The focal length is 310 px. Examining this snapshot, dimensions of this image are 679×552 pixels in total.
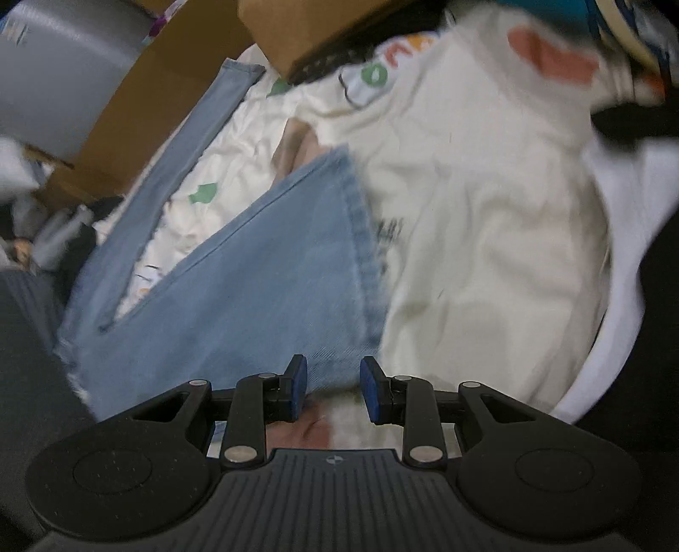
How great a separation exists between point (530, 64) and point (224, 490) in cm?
32.4

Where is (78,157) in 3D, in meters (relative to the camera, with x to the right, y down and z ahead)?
(-0.795, -0.380, 0.697)

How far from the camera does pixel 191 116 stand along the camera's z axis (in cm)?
59.8

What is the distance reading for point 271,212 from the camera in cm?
29.5

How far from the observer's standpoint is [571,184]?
15.8cm

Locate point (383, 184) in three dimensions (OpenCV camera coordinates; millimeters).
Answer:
(43, -77, 250)

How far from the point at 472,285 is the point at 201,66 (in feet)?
2.415

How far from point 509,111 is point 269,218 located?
0.236 metres

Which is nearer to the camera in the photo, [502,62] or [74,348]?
[502,62]

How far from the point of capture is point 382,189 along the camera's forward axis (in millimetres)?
249

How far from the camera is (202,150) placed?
1.610ft

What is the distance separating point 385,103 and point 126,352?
520mm

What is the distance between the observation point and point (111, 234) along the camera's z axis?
2.250 ft

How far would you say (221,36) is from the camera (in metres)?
0.502

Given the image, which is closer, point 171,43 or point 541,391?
point 541,391

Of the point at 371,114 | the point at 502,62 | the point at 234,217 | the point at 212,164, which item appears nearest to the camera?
the point at 502,62

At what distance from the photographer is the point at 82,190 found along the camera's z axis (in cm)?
79.9
